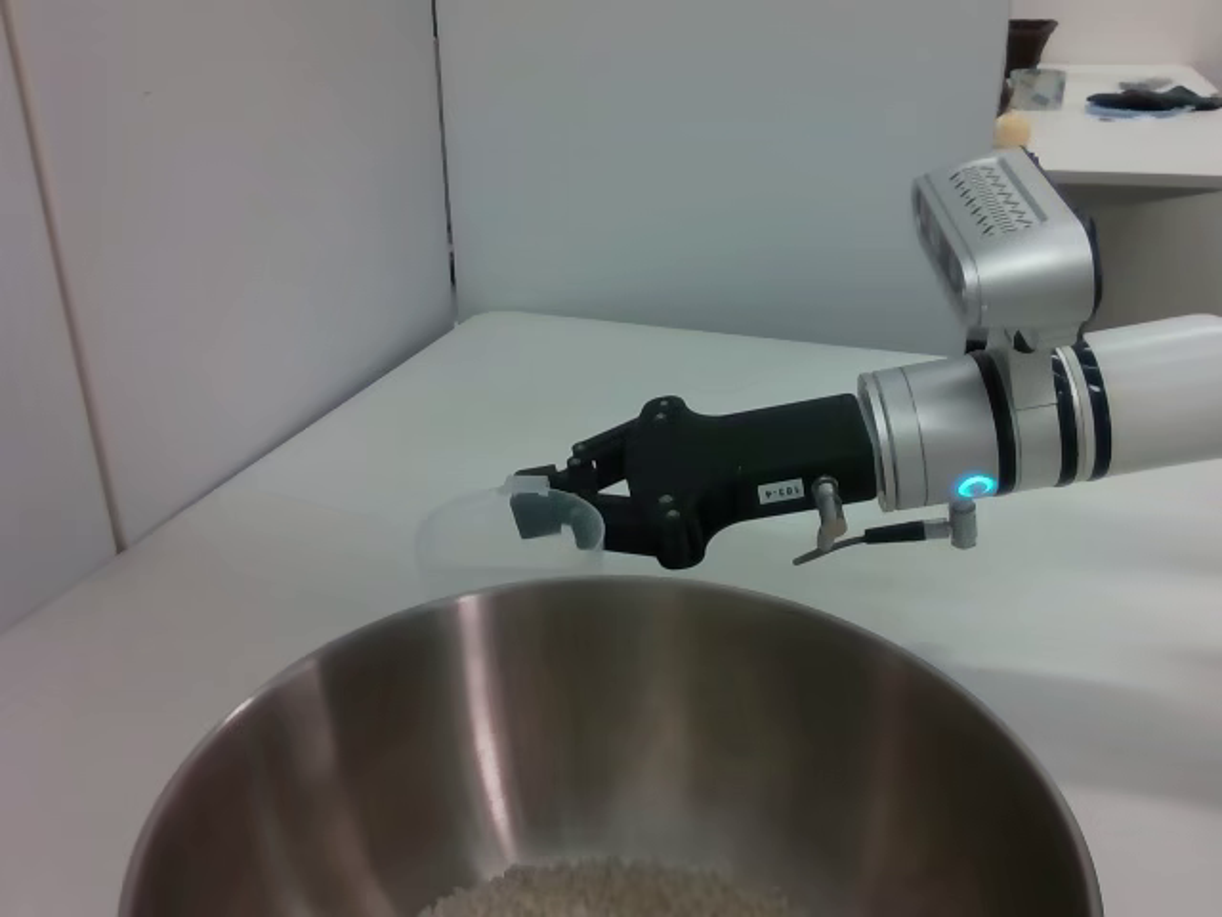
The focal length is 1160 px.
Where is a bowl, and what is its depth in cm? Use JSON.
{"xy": [673, 721], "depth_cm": 37.3}
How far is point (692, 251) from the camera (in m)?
0.854
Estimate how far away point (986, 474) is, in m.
0.426
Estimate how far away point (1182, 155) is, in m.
1.568
